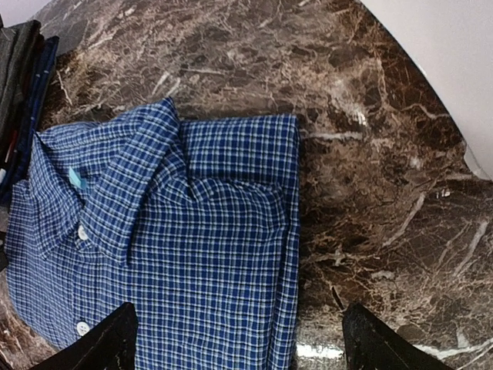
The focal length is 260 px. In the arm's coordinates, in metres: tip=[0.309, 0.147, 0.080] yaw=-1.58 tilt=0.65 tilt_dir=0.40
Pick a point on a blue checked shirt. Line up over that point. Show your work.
Blue checked shirt: at (180, 229)
Where the gripper would land: (265, 291)
Gap right in the picture ≈ -0.052 m
Gap up in the picture ≈ 0.035 m
Picture right, in the arm's axes = (cos(yaw), sin(yaw)) = (cos(-1.58), sin(-1.58)) = (-0.009, -1.000)
Picture up, in the arm's axes = (-sin(yaw), cos(yaw)) = (1.000, -0.009)
Move = gap right × picture right + gap up × picture up = -0.052 × (-0.009, -1.000) + 0.035 × (1.000, -0.009) = (0.035, 0.052) m
Goal = tip + move = (0.309, 0.147) + (0.035, 0.052) = (0.344, 0.199) m
Length of the move = √(0.035² + 0.052²) = 0.063 m
Lined up before the move (within 0.02 m)? 0.063 ≥ 0.02, so no
